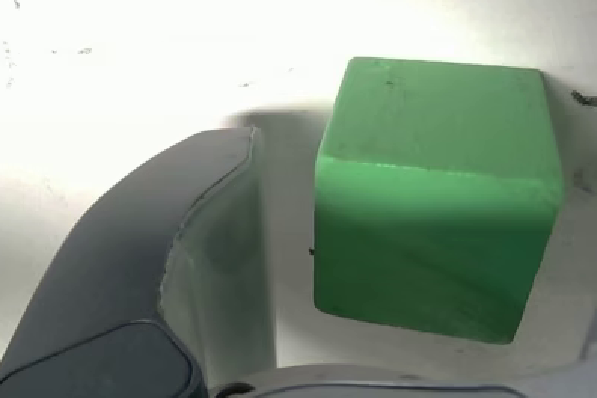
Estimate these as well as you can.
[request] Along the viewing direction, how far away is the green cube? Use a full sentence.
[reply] From the lens, the green cube is about 94 mm away.
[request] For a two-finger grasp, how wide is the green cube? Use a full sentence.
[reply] The green cube has a width of 38 mm.
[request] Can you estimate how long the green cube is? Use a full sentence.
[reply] At full length, the green cube measures close to 54 mm.
